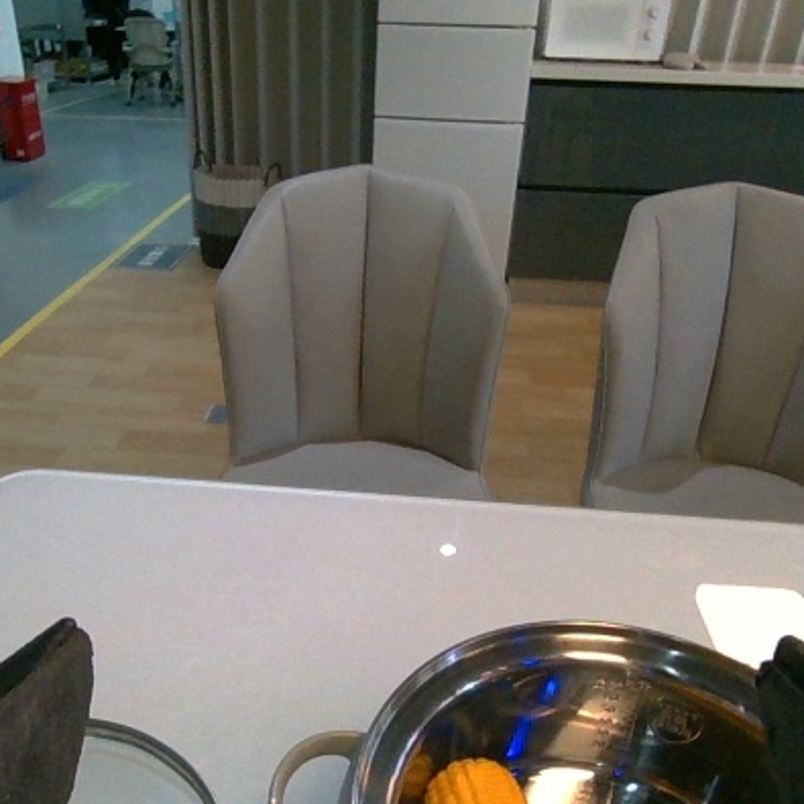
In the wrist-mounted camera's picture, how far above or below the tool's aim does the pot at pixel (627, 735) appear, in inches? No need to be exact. down by 10 inches
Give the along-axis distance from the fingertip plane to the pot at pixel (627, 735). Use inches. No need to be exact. 9 inches
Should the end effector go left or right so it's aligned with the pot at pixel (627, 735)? right
